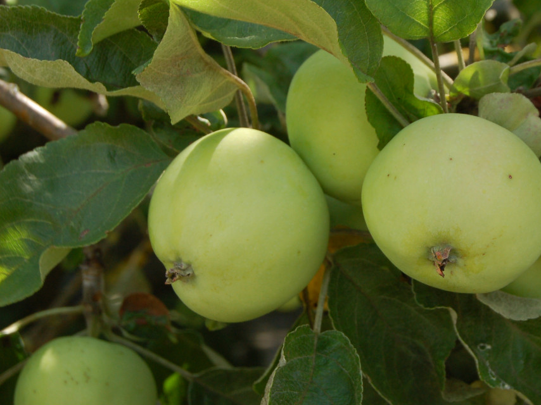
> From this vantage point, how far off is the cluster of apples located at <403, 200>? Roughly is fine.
About 283 millimetres.
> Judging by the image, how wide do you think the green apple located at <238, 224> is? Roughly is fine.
About 59 millimetres.
